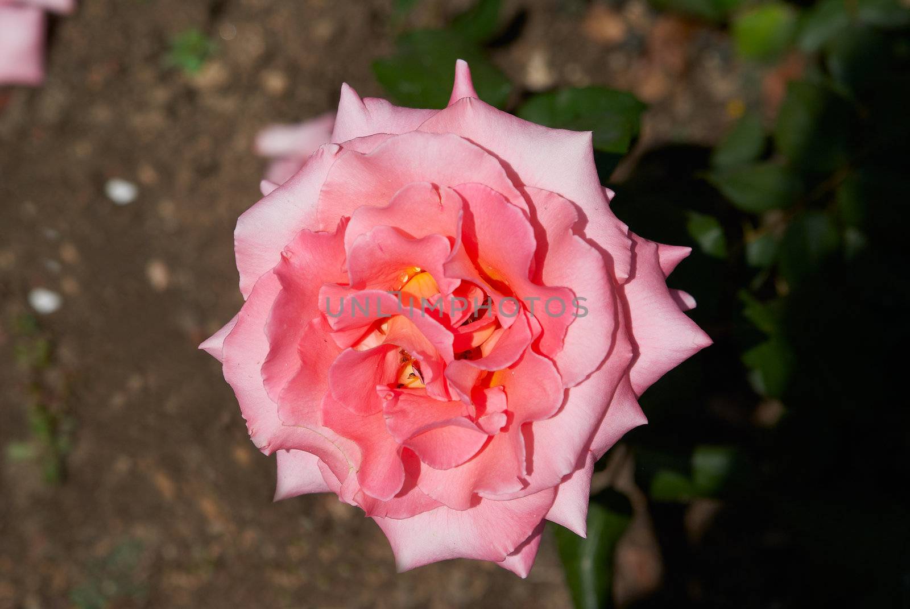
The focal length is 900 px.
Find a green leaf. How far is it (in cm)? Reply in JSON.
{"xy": [437, 70], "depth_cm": 26.6}
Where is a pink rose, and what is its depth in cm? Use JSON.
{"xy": [438, 356], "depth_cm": 18.5}
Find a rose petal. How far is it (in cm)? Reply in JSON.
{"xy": [465, 531], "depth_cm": 19.6}
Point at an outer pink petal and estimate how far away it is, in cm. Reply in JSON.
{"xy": [542, 166], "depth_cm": 18.1}
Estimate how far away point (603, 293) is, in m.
0.170
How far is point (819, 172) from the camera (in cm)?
28.5
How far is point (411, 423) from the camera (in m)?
0.186
